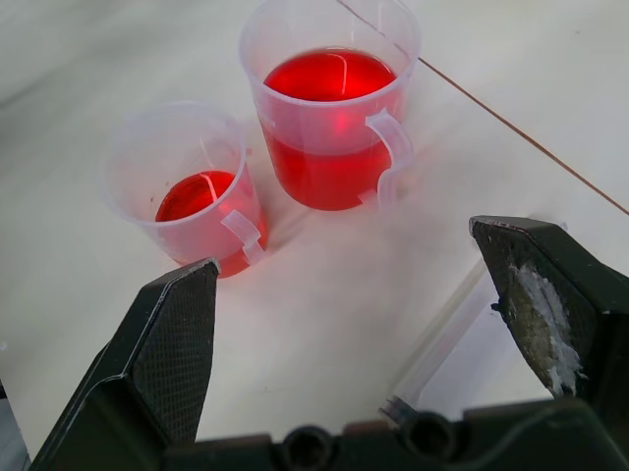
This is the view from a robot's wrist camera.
How much distance separates the camera from the spot at pixel x=75, y=305? 24.3 cm
I want the one farther from the camera, the spot at pixel x=514, y=275 or the spot at pixel x=200, y=157. The spot at pixel x=200, y=157
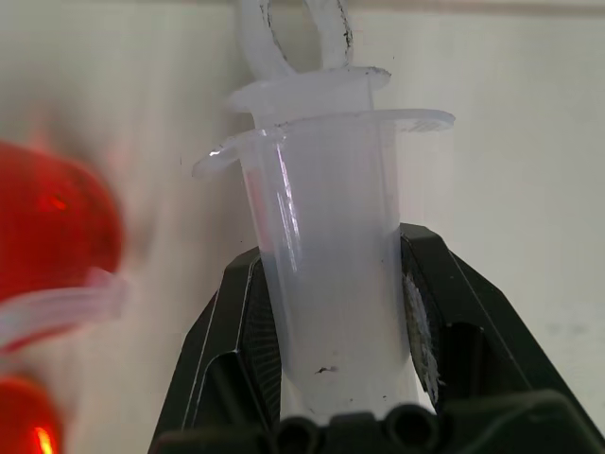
How much distance separates the camera from the spot at pixel x=44, y=365? 15.2 cm
I want the one farther from the camera, the spot at pixel x=45, y=391 or the spot at pixel x=285, y=84. The spot at pixel x=45, y=391
